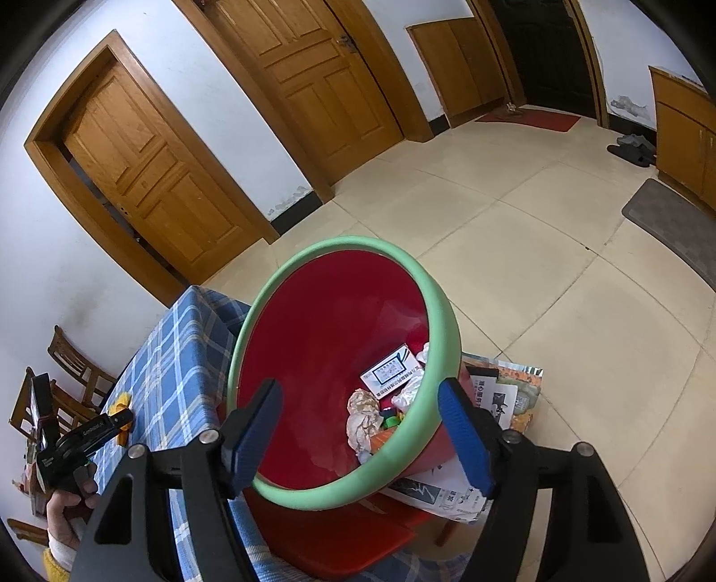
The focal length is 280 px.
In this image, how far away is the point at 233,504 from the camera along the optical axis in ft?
0.449

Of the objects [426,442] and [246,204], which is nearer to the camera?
[426,442]

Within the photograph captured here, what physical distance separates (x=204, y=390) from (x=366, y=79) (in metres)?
2.166

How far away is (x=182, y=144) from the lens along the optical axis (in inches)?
48.49

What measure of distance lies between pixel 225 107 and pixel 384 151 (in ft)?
4.051

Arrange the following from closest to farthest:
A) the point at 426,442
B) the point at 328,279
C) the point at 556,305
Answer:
the point at 426,442 < the point at 328,279 < the point at 556,305

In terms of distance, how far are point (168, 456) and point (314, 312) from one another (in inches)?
10.90

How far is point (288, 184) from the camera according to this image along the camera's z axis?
5.103 feet

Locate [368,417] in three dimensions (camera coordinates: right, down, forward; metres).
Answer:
(0.014, 0.150, 0.369)

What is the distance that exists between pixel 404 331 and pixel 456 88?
83.19 inches

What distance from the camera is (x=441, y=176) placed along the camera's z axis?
1308 mm

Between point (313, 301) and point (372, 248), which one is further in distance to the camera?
point (313, 301)

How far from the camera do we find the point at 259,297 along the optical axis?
30.4 cm

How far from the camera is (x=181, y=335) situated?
322 mm

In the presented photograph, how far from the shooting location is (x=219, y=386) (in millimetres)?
268

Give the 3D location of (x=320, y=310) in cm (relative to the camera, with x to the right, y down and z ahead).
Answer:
(-4.7, -0.1, 33.8)

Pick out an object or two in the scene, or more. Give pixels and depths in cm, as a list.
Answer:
- red bin (340, 358): 40.3 cm
- printed card (392, 372): 41.6 cm
- desk (175, 358): 29.4 cm

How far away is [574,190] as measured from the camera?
0.823m
